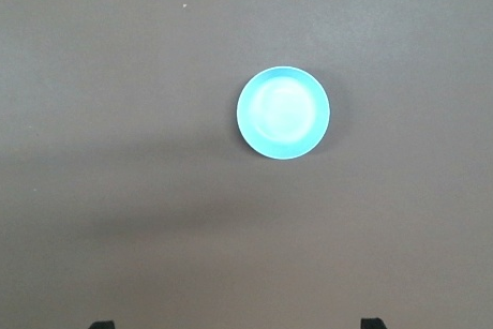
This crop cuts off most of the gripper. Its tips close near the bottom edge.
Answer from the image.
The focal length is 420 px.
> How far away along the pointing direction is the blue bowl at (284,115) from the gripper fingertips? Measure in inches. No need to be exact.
approximately 16 in
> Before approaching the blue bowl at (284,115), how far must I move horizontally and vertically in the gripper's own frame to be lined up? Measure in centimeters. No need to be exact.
right 4 cm, then up 9 cm
